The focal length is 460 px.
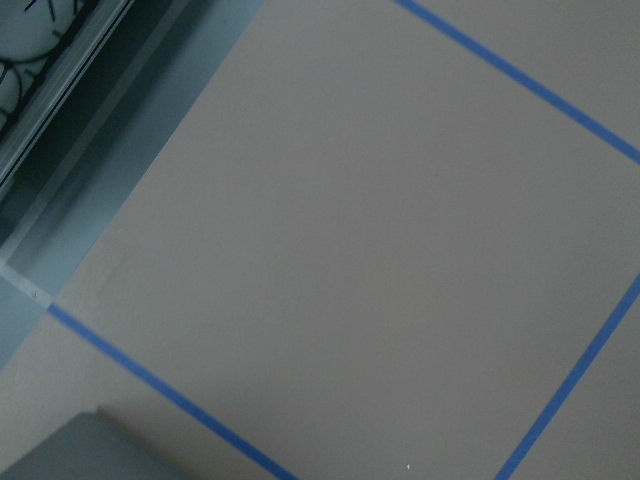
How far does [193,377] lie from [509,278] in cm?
28.5

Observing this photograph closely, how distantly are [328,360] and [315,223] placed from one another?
0.12 meters

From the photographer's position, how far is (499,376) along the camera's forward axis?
0.40 metres

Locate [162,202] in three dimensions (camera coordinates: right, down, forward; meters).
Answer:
(-0.138, -0.035, 0.406)

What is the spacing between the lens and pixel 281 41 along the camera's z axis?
1.326 feet

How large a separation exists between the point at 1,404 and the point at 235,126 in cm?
32.2

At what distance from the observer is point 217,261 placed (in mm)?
404

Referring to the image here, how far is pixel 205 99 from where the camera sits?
15.99 inches

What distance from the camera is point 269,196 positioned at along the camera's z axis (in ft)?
1.32

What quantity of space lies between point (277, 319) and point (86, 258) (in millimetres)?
177

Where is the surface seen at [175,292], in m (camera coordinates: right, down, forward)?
(-0.126, 0.044, 0.405)

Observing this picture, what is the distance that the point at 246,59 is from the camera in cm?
40.5

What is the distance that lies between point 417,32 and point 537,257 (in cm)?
21.9

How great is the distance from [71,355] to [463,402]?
1.125 ft

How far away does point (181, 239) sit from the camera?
1.330 ft

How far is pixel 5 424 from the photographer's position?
0.41 metres

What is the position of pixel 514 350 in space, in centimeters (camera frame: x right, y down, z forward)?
(16.5, 9.2, 39.4)

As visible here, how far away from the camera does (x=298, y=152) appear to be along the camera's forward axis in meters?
0.40
